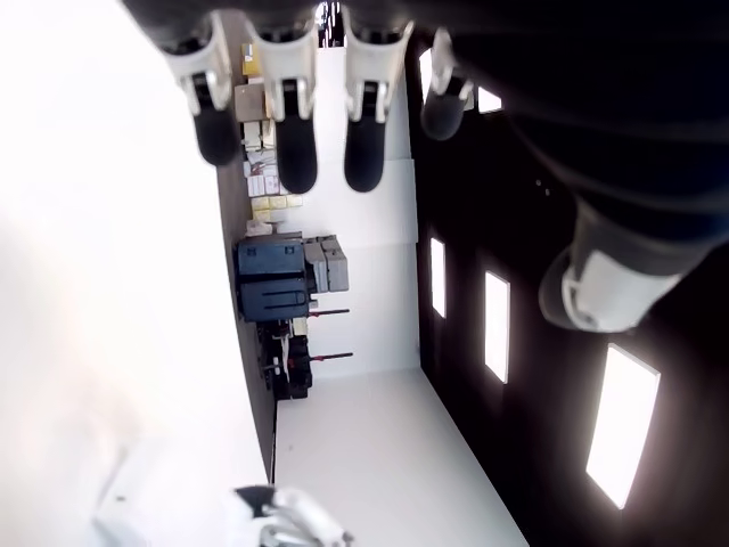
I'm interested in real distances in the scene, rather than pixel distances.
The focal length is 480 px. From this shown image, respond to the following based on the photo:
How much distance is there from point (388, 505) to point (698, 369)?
256.1cm

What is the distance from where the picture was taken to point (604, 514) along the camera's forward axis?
250.4 cm

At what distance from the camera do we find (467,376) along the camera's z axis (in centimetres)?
431.9

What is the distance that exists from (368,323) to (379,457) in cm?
154.7

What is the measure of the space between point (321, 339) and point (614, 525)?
350.0cm

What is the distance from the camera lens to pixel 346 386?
4971 millimetres

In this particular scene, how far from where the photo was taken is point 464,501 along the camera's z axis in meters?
3.481

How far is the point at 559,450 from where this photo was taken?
3.046 metres

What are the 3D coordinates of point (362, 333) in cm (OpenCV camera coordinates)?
(2.0, 61.2, 509.9)

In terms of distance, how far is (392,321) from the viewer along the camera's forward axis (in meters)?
5.126

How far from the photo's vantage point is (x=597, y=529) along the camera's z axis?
2538 mm

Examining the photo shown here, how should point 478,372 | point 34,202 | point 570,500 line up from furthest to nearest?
point 478,372
point 570,500
point 34,202

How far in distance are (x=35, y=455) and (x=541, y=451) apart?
12.098 ft

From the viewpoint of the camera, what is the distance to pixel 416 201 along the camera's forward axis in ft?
16.001

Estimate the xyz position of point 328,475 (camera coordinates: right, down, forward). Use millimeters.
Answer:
(-272, 1686, 3763)

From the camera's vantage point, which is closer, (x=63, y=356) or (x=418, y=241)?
(x=63, y=356)

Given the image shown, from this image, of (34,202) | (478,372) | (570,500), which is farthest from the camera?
(478,372)

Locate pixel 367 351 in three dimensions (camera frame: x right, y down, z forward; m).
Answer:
(0.070, 0.820, 5.164)

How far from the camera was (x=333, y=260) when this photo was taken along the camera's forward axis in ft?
13.694

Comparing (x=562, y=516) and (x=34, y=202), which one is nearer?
(x=34, y=202)

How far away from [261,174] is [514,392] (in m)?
3.047

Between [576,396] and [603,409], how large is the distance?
2.162 ft
